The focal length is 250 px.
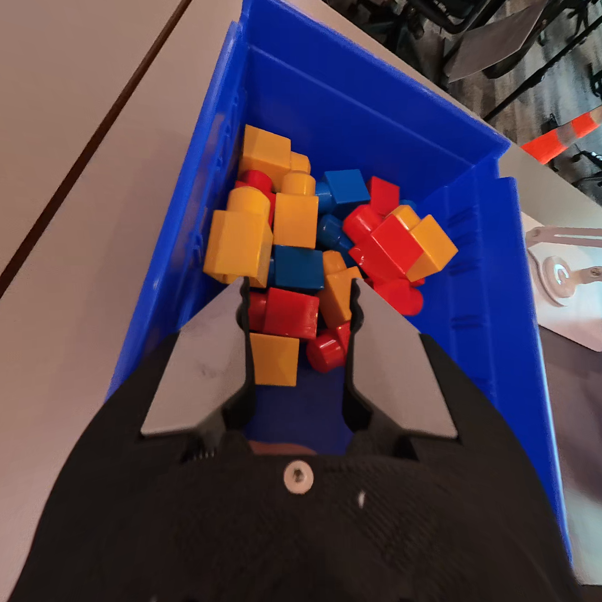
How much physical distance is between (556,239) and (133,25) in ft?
1.632

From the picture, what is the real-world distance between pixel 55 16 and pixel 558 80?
14.621ft

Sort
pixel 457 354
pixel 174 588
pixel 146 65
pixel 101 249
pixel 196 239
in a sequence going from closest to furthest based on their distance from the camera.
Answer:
1. pixel 174 588
2. pixel 196 239
3. pixel 101 249
4. pixel 457 354
5. pixel 146 65

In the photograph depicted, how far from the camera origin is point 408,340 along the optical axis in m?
0.089

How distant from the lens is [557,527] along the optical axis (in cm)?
4.7

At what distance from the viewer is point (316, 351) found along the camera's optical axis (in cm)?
18.4

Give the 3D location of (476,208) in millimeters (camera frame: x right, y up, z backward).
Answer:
(144, 76, -208)

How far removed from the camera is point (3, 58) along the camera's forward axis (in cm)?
17.5

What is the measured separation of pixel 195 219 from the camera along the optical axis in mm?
116

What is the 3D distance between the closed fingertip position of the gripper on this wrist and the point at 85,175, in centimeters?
17.0

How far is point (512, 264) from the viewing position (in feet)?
0.579

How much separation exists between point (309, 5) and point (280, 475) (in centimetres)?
47.1

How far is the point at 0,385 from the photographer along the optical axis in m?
0.139

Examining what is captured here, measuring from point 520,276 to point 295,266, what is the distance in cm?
15.3

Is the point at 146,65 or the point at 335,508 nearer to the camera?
the point at 335,508

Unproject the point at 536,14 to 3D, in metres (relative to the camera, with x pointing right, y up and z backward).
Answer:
(1.274, 1.545, -1.364)

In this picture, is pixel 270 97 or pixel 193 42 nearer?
pixel 270 97

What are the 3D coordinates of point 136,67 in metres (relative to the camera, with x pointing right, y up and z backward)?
(-0.136, 0.193, -0.209)

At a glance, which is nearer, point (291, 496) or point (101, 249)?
point (291, 496)

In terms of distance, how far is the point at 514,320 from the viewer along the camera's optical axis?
168mm

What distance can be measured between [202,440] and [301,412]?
143 mm

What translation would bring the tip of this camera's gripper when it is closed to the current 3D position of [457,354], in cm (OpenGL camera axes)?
(12.1, -5.6, -4.2)

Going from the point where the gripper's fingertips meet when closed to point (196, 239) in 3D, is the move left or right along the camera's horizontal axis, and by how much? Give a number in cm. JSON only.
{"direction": "left", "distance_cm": 5.0}

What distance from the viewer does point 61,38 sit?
192 millimetres

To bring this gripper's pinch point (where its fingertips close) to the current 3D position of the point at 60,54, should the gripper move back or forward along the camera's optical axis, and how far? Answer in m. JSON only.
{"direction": "forward", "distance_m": 0.037}

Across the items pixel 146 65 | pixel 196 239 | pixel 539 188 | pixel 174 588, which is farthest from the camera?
pixel 539 188

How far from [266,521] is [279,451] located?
0.509 ft
